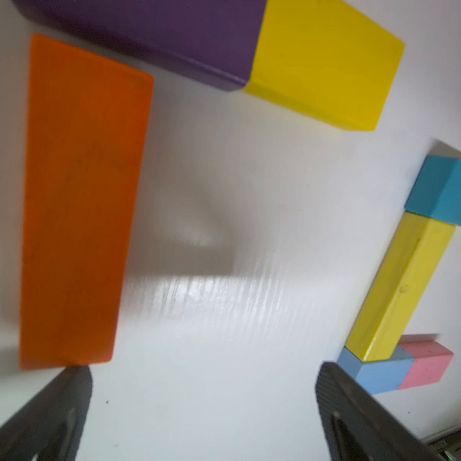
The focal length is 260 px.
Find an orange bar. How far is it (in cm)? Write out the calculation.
Position in the image: (80, 199)
Edges: (79, 365), (92, 53)
Size in the image = √((92 - 79)² + (365 - 53)²) = 312 px
Actual size ≈ 8.9 cm
Distance from the camera = focal length · actual size / size in the image = 260 · 8.9 / 312 = 7.4 cm
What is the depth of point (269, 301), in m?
0.132
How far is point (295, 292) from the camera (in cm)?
13.7
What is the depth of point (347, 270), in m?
0.147
